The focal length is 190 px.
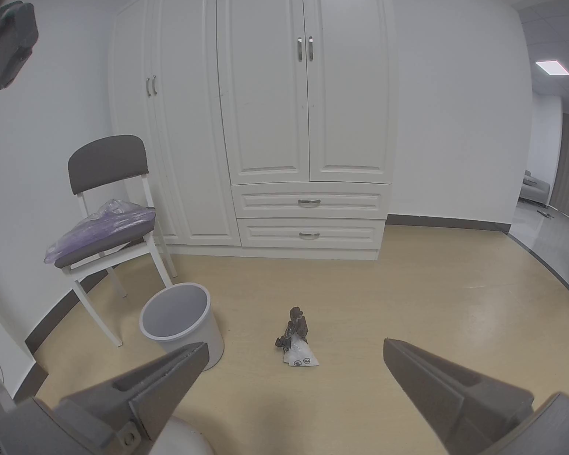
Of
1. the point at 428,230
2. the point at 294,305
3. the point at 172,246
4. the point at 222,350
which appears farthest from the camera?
the point at 428,230

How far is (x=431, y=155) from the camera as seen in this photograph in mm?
1188

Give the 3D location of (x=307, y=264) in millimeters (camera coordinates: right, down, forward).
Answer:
(129, 205, 1051)

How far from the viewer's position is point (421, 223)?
4.640 ft

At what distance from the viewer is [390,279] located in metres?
0.865

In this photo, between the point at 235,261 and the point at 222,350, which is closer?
the point at 222,350

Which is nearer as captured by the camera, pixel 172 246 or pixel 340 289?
pixel 340 289

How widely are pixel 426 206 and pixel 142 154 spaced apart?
192.7 centimetres

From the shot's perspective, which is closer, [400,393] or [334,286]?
[400,393]

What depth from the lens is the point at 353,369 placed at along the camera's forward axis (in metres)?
0.486

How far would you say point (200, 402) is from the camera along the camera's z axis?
1.327 feet

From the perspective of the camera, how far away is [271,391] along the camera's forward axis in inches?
17.53

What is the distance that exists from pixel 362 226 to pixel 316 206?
10.41 inches

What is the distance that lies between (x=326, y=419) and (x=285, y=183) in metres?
0.925

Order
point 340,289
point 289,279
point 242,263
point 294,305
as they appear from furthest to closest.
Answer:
point 242,263 → point 289,279 → point 340,289 → point 294,305

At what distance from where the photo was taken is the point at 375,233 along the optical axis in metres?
0.948

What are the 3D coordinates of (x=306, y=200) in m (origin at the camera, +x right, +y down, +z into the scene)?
(0.106, -0.133, 0.927)

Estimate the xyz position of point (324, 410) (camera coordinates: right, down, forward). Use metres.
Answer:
(0.107, 0.502, 0.378)

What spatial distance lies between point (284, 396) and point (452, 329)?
0.704 meters

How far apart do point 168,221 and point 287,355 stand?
1.070 metres

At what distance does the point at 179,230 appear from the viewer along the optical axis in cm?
114.1

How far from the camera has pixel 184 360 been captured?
6.4cm

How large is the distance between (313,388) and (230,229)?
0.881m
